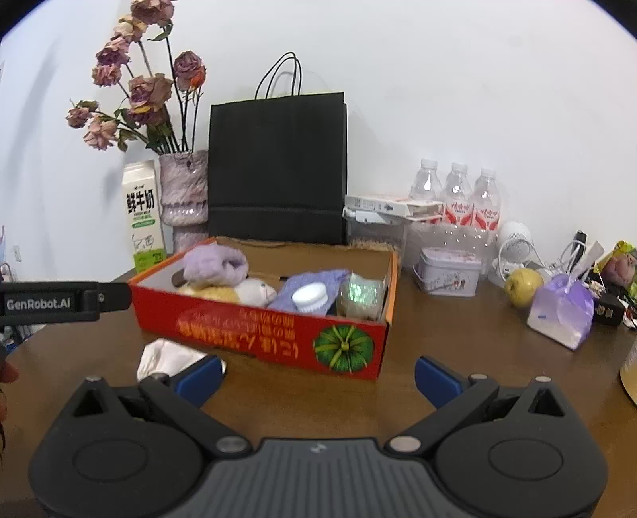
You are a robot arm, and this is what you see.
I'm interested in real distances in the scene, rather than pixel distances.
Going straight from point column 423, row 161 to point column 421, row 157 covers 3.2 centimeters.
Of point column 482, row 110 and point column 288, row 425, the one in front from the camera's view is point column 288, row 425.
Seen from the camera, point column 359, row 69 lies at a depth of 46.5 centimeters.
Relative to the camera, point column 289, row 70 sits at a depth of 48.6 centimeters.
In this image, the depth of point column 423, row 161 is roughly 49.4 centimeters.
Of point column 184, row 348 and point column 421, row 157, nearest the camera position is point column 184, row 348.
